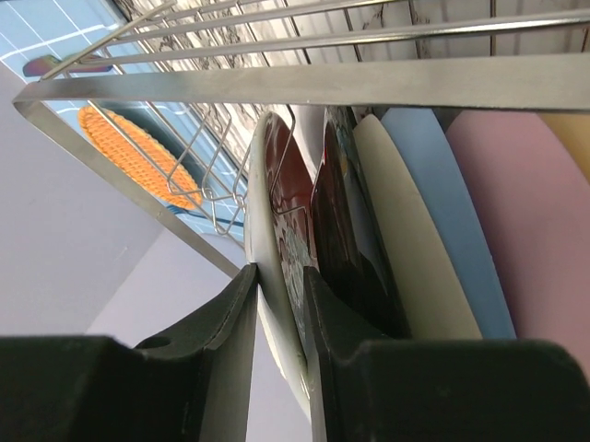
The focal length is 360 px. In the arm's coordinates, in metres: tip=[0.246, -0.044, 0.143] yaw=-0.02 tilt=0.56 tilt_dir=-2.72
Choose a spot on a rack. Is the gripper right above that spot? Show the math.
Rack: at (224, 80)
Going straight down, the gripper lands at: (287, 262)
Gap right in the picture ≈ -0.029 m
Gap up in the picture ≈ 0.067 m
Picture right, in the arm's axes = (cos(yaw), sin(yaw)) = (cos(-0.02), sin(-0.02)) = (1.000, -0.020)
Picture up, in the arm's axes = (-sin(yaw), cos(yaw)) = (0.020, 1.000)
Move = gap right * picture right + gap up * picture up = -0.029 * (1.000, -0.020) + 0.067 * (0.020, 1.000) = (-0.028, 0.068) m
Goal = tip + move = (0.246, -0.044) + (-0.028, 0.068) = (0.218, 0.024) m
Distance to move = sqrt((-0.028)^2 + 0.068^2) = 0.074 m
Lined up (within 0.02 m)? 0.074 >= 0.02, so no
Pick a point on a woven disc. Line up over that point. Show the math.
Woven disc: at (103, 135)
Going straight down, the gripper lands at: (287, 262)
Gap right in the picture ≈ -0.342 m
Gap up in the picture ≈ -0.217 m (measured in the arm's xy plane; from this camera angle, the point appears above the landing spot)
Picture right, in the arm's axes = (cos(yaw), sin(yaw)) = (cos(-0.02), sin(-0.02)) = (1.000, -0.020)
Picture up, in the arm's axes = (-sin(yaw), cos(yaw)) = (0.020, 1.000)
Move = gap right * picture right + gap up * picture up = -0.342 * (1.000, -0.020) + (-0.217) * (0.020, 1.000) = (-0.346, -0.210) m
Goal = tip + move = (0.246, -0.044) + (-0.346, -0.210) = (-0.100, -0.254) m
Distance to move = sqrt((-0.346)^2 + (-0.210)^2) = 0.405 m
Lined up to begin with (within 0.02 m)? 0.405 >= 0.02, so no
